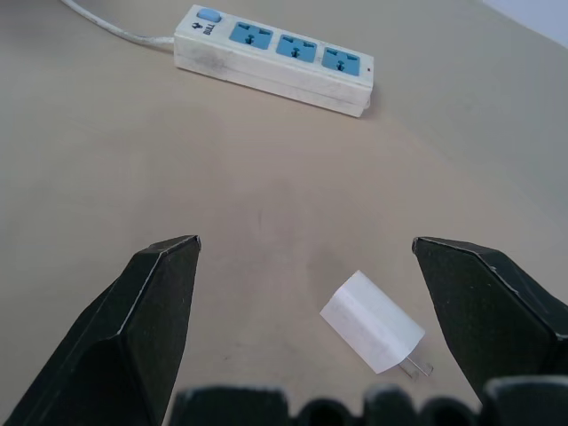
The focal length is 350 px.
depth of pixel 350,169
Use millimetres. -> ~294mm
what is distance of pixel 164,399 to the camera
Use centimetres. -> ~7.1cm
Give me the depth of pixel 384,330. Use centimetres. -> ~18.6cm
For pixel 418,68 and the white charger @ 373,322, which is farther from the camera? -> pixel 418,68
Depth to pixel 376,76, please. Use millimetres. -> ~377mm
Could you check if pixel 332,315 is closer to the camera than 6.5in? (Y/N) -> N
